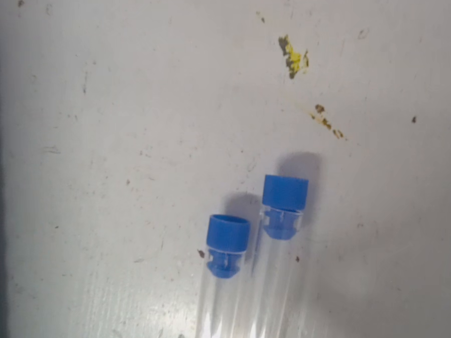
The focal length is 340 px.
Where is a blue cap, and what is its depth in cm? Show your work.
Location: (285, 190)
Edge pixels: (263, 190), (306, 196)
Apparent span = √((306 - 263)² + (196 - 190)²) = 43 px
True span ≈ 1.5 cm
Depth = focal length · true span / apparent span = 340 · 1.5 / 43 = 11.9 cm
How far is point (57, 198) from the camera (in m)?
0.153
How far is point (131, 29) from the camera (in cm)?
14.0
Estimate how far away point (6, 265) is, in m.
0.161
